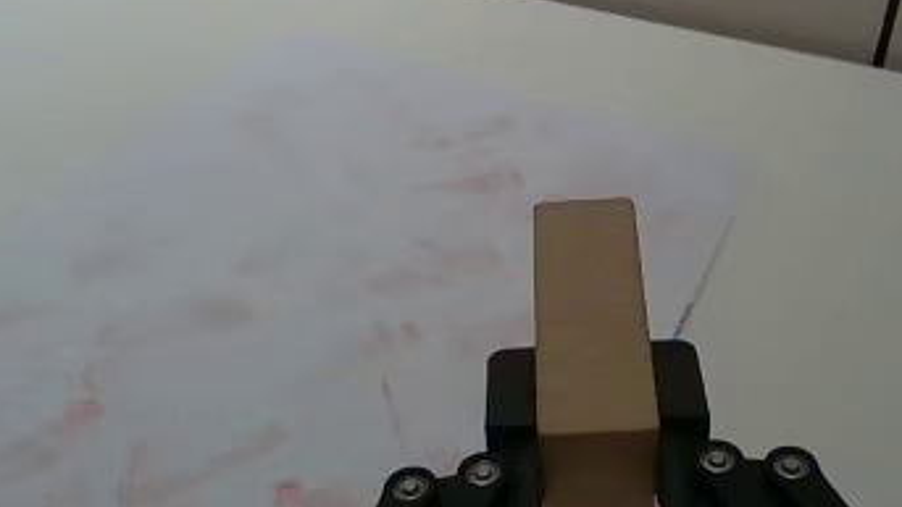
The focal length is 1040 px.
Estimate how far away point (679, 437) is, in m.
0.156
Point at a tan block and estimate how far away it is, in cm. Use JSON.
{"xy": [590, 355], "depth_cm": 16.3}
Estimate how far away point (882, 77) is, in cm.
43.8
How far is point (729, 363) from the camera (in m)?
0.305
